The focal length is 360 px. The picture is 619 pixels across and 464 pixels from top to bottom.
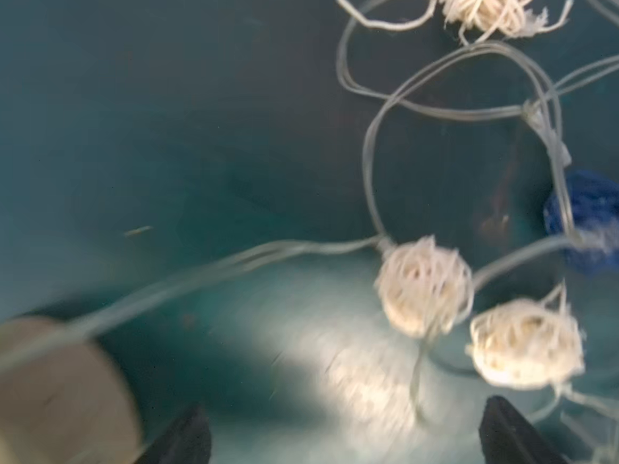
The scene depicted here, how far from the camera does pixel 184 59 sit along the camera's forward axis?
0.496 ft

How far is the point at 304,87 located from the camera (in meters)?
0.141

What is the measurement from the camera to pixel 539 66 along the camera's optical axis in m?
0.121

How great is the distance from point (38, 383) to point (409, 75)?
0.185 m

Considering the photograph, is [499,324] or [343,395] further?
[343,395]

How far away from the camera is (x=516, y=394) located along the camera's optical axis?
0.136m

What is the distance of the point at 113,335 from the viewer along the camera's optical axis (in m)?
0.176

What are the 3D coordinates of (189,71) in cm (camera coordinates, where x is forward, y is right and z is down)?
(15.1, -4.9, -6.2)

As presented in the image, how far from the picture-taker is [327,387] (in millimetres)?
154

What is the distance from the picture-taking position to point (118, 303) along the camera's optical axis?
0.568ft

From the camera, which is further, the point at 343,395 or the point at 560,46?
the point at 343,395

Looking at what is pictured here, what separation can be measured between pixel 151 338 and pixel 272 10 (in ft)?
0.467

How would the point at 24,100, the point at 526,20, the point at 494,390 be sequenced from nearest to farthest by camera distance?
the point at 526,20, the point at 494,390, the point at 24,100

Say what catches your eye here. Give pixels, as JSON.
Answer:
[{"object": "string lights", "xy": [425, 286]}]

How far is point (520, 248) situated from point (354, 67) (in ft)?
0.297

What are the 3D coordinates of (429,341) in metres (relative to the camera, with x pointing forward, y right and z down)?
(0.142, 0.049, 0.041)

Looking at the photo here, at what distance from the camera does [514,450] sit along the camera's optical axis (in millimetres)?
72

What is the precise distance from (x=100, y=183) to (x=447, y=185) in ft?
0.492
